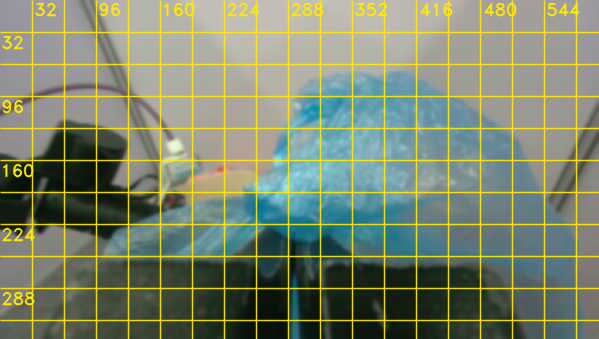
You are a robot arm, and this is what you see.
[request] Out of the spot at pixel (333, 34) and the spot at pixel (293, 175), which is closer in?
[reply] The spot at pixel (293, 175).
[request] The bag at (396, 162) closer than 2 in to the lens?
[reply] No.
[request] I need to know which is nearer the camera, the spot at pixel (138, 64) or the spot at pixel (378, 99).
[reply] The spot at pixel (378, 99).
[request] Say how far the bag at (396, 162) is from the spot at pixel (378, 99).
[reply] 1.1 in.
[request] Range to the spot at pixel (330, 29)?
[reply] 26.0 in.
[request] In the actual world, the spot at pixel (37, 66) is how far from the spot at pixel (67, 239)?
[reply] 18.4 in.
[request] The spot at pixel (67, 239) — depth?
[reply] 33.9 in.
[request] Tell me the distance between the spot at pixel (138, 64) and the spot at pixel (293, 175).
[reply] 39.4 in.
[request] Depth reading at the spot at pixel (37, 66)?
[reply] 29.2 in.
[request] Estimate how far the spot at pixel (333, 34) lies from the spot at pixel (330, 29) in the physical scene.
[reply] 0.5 in.
